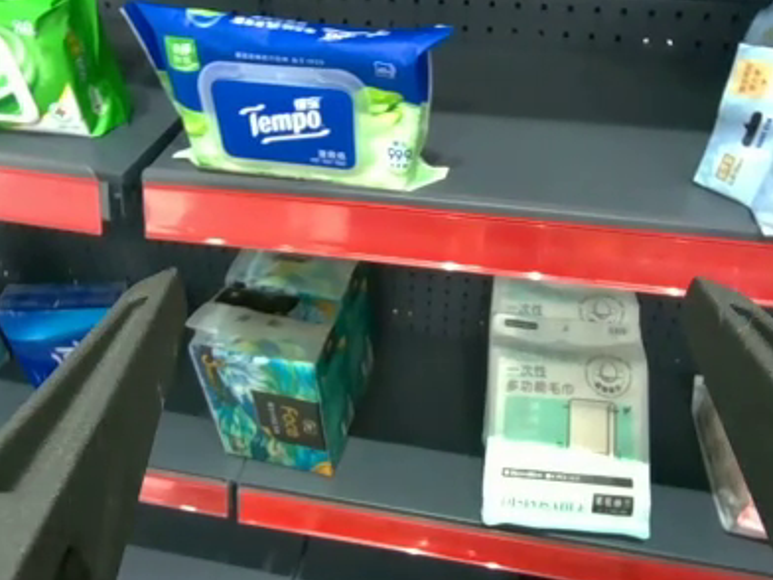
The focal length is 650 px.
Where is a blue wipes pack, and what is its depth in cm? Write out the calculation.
Pixel: (300, 95)
Endpoints: (277, 174), (289, 20)
Size in the image = sqrt((289 - 277)**2 + (174 - 20)**2) = 154 px
Real size ~ 9.7 cm
Distance from the camera = focal length * real size / size in the image = 650 * 9.7 / 154 = 40.9 cm
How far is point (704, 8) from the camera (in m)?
0.581
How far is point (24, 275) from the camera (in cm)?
85.0
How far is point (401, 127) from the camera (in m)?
0.415
